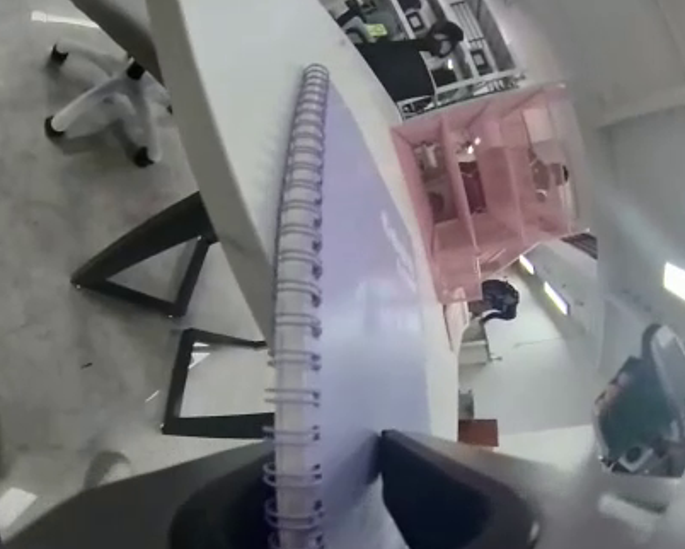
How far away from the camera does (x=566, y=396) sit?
251.9 centimetres

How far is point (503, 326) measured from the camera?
432.8cm

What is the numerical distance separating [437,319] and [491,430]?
3156mm

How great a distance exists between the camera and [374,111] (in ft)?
1.127

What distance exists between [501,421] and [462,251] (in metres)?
3.439

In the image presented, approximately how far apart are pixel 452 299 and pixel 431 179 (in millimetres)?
213

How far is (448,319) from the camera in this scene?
52.7 centimetres

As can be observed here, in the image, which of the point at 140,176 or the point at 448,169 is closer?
the point at 448,169

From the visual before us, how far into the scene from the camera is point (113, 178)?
2.409 ft

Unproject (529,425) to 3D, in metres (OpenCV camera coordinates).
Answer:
(2.329, 1.784, 2.426)

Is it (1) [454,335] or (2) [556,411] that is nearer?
(1) [454,335]

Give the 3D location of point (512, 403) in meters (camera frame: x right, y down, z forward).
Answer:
(2.302, 1.664, 2.821)

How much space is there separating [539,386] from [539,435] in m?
0.780

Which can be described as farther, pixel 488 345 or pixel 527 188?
pixel 488 345

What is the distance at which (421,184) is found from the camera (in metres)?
0.399

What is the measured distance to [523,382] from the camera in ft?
9.989

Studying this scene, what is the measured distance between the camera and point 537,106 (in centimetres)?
29.4

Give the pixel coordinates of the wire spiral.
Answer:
(292, 391)
